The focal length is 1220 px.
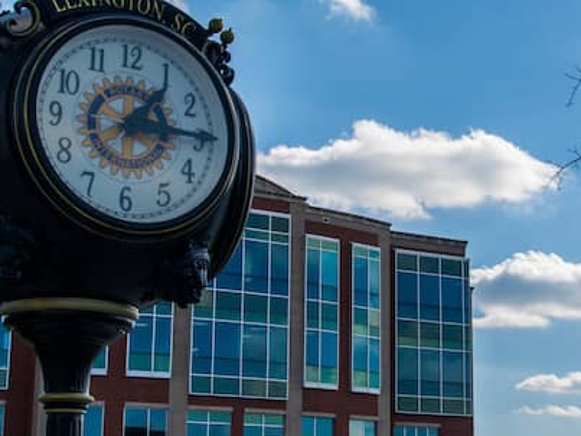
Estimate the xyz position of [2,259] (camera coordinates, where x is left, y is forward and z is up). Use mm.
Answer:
(1500, 6400, -214)

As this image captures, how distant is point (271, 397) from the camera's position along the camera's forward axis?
5067cm

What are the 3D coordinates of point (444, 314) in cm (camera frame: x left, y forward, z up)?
(-743, 5839, -462)

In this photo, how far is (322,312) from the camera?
52.9 metres

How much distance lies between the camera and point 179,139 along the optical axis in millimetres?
7005

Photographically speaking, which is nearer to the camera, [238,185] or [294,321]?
[238,185]

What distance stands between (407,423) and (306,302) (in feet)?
28.0

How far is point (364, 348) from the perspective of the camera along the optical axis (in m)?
54.4

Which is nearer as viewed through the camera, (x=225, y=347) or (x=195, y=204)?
(x=195, y=204)

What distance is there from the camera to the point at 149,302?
23.9 feet

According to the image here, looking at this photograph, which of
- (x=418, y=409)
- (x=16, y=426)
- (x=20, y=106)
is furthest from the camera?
(x=418, y=409)

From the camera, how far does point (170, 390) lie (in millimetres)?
48373

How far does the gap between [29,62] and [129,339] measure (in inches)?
1672

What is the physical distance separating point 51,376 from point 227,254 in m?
1.29

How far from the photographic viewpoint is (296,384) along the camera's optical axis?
51.3 m

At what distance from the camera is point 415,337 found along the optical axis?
57.3 metres

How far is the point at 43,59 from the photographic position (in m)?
6.61

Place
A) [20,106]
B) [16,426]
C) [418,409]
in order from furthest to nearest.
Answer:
[418,409] > [16,426] > [20,106]

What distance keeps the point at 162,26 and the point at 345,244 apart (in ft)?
156

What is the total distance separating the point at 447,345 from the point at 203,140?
52.0 m

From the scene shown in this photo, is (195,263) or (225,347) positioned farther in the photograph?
(225,347)

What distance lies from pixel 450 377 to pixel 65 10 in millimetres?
52628

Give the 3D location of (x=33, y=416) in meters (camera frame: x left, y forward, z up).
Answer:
(9.59, 45.96, -7.41)
